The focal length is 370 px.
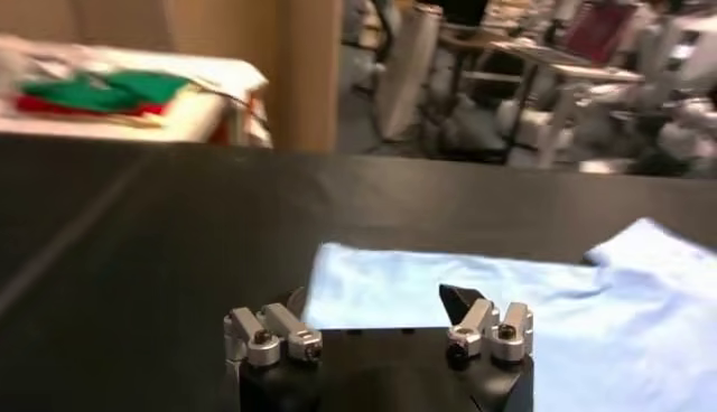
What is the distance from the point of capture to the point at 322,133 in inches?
57.35

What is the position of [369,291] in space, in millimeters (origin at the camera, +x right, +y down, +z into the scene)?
(8, 80, 350)

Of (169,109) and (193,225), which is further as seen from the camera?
(169,109)

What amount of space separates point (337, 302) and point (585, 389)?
21.2cm

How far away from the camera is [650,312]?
369 millimetres

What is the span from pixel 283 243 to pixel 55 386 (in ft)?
0.709

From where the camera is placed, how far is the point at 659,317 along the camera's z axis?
0.366 meters

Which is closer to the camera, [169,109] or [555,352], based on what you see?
[555,352]

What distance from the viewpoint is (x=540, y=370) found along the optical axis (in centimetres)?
29.9

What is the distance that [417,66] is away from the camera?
223.9 centimetres

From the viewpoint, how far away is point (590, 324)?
348 mm

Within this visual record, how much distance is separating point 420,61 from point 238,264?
6.985 feet

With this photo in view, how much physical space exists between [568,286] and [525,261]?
51mm

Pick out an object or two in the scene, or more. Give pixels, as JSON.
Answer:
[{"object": "T-shirt", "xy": [538, 302]}]

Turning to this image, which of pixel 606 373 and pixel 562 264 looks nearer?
pixel 606 373

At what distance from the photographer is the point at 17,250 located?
1.147 ft

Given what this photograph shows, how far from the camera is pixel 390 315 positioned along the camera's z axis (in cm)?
32.9

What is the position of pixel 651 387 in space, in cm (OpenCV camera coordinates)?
(23.8, 14.8, 29.8)
